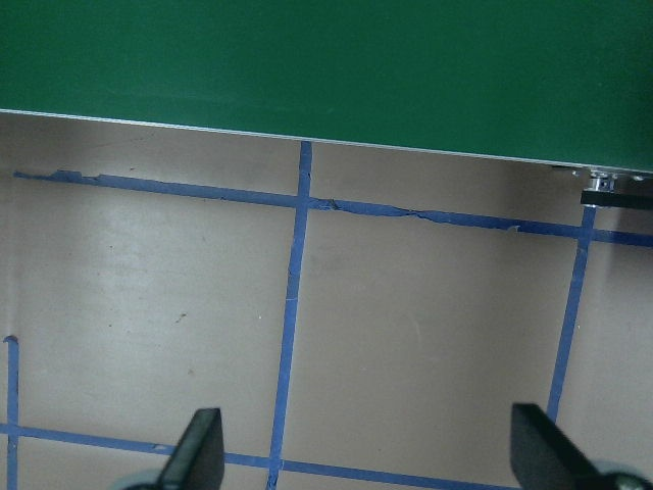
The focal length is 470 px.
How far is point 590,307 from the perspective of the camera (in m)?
0.402

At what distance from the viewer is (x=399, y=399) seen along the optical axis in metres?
0.420

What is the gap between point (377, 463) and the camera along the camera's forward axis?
0.428 meters

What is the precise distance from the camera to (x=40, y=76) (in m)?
0.326

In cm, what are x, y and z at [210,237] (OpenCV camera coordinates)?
(-10.1, -0.7, 40.7)

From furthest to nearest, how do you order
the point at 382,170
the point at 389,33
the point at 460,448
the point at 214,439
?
the point at 460,448 > the point at 382,170 > the point at 389,33 > the point at 214,439

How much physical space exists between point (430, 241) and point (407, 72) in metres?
0.143

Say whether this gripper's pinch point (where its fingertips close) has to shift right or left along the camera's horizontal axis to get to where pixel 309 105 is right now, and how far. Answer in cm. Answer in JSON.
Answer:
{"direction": "left", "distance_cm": 2.5}

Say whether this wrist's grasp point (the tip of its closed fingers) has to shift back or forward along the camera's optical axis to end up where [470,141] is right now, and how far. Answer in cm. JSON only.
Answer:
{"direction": "forward", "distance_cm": 15.9}

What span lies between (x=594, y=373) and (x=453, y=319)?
0.132 metres

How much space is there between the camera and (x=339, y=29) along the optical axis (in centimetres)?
31.6

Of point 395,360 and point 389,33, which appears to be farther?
point 395,360

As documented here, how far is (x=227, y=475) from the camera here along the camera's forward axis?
0.435 metres

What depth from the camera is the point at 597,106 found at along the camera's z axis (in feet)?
1.031

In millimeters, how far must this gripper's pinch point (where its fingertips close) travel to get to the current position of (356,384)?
268

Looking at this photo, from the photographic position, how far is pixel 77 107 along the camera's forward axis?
326mm

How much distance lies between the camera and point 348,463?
429 millimetres

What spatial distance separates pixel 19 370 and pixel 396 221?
0.365 meters

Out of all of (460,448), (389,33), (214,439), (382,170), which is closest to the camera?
(214,439)

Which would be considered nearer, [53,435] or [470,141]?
[470,141]

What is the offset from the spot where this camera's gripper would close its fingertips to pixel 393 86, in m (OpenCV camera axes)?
(0.032, -0.164, 0.158)

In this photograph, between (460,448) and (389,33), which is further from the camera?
(460,448)

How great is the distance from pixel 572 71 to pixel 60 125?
1.302 feet

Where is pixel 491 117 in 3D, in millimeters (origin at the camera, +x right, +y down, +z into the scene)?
(109, -85, 317)

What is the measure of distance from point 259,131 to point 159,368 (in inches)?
9.34

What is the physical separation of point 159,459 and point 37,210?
249 mm

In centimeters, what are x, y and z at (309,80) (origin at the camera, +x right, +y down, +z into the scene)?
(-1.3, -11.1, 32.0)
